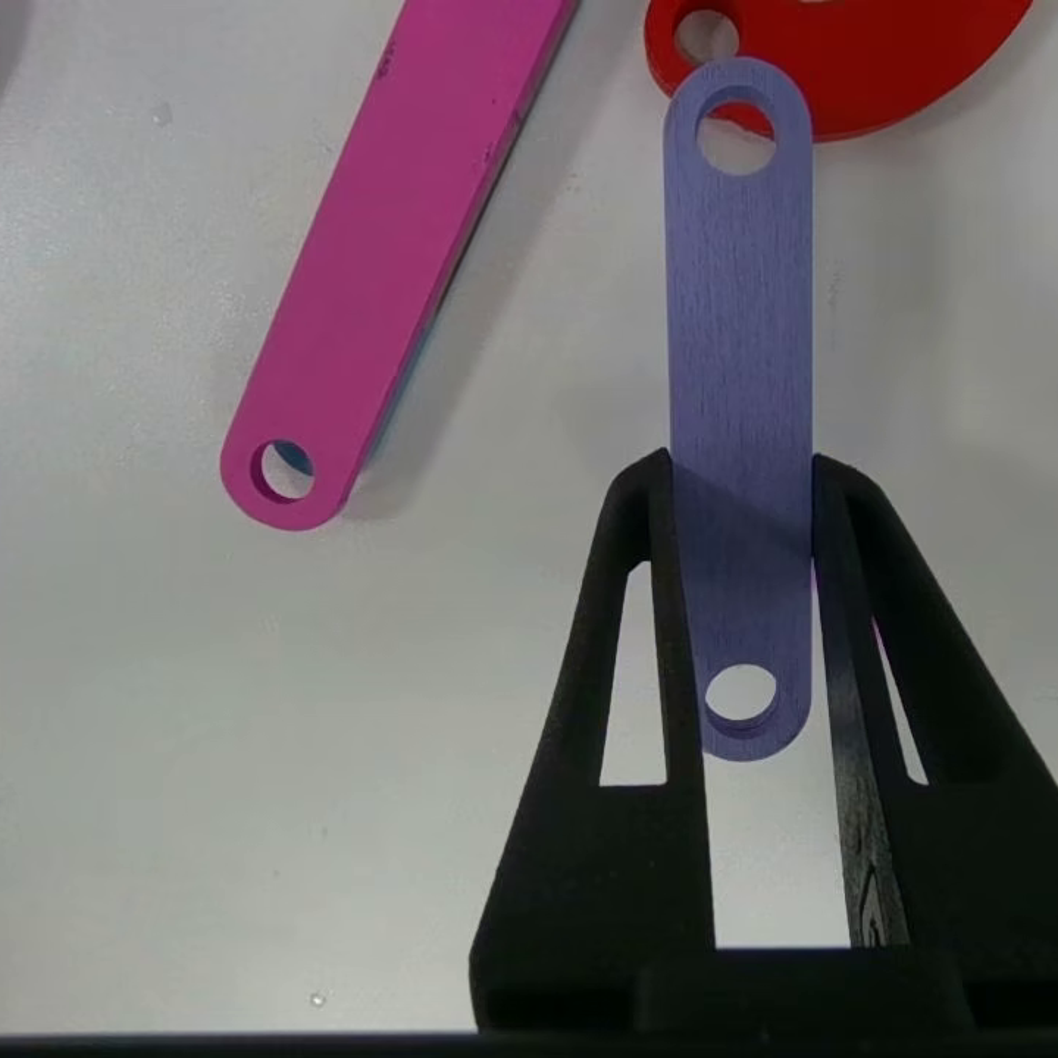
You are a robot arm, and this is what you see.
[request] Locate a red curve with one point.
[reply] 855,59
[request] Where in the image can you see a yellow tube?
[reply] Not visible.
